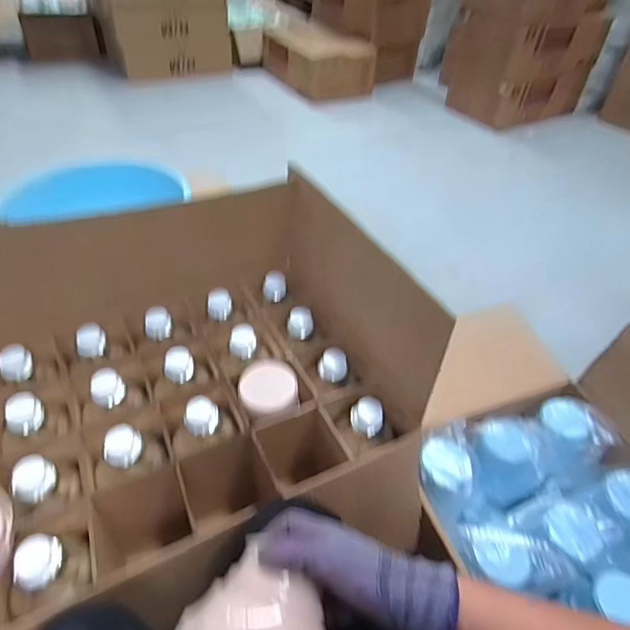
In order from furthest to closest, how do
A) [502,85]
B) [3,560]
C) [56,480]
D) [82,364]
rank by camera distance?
[502,85]
[82,364]
[56,480]
[3,560]

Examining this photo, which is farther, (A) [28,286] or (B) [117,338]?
(B) [117,338]

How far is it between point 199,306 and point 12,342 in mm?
315

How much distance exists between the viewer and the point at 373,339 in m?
0.76

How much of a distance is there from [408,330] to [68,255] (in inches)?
22.96

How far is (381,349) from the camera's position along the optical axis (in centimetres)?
74.5

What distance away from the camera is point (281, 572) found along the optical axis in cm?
38.9

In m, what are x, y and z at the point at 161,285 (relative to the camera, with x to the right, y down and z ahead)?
(-0.291, -0.056, 0.889)

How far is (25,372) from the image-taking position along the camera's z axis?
2.523 feet

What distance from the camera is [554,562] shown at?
0.71m

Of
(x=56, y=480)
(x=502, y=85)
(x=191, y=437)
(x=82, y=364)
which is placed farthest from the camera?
(x=502, y=85)

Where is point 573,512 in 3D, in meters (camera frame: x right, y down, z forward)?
(0.421, 0.323, 0.762)

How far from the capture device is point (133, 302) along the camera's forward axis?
86.5cm

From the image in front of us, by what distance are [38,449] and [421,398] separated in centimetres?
58.1

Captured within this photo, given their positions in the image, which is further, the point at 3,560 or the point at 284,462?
the point at 284,462

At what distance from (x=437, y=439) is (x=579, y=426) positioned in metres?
0.28

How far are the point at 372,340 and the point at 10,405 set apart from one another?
21.54 inches

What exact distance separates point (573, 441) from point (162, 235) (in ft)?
2.82

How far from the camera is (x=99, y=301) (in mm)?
836

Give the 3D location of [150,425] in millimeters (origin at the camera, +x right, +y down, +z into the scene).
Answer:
(-248, 167, 704)

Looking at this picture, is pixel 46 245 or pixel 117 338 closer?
pixel 46 245

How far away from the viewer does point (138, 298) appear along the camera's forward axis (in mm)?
871

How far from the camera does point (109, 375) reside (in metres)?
0.73
